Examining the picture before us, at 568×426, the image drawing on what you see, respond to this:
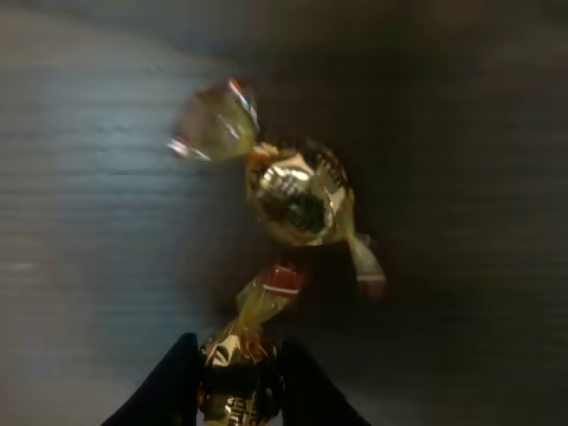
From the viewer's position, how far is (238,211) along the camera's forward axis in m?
0.10

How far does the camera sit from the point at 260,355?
85mm

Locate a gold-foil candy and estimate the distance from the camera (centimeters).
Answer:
(266, 290), 9.6 centimeters

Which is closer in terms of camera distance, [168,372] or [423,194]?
[168,372]

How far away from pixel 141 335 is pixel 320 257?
0.182 feet

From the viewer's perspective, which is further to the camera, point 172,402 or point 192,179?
point 192,179

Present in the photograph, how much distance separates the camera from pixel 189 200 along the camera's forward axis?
9.9 centimetres

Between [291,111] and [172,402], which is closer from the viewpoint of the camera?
[172,402]

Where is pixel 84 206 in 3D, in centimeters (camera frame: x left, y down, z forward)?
(5.3, -0.2, 9.8)

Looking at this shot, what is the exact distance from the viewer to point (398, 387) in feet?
0.38

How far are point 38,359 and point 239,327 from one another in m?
0.07

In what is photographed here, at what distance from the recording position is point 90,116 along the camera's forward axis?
0.306ft

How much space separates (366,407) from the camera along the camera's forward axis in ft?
0.38

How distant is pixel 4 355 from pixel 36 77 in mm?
81

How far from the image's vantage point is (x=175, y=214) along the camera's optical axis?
10.0cm

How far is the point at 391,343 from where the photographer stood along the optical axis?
111 millimetres

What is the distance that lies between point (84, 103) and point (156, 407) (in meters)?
0.07

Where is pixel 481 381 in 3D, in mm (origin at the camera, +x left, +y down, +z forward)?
(-56, 48, 115)
